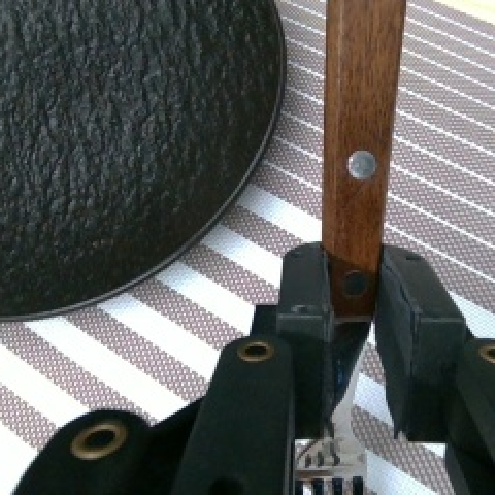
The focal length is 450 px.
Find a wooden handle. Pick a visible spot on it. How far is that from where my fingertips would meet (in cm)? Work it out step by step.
Where the fingertips would meet: at (342, 273), depth ≈ 11.2 cm
Wooden handle: at (364, 21), depth ≈ 7.2 cm
Forward = object depth − fingertip depth = 7.2 − 11.2 = -4.0 cm
Right of the fingertips ≈ 0.0 cm
Down from the fingertips ≈ -4.3 cm
Straight-line distance = √(forward² + right² + down²) = √((-4.0)² + 0.0² + (-4.3)²) = 5.9 cm
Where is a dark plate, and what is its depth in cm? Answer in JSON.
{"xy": [75, 116], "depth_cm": 21.1}
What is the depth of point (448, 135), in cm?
20.1
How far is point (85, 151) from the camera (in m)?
0.204
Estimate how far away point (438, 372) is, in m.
0.073
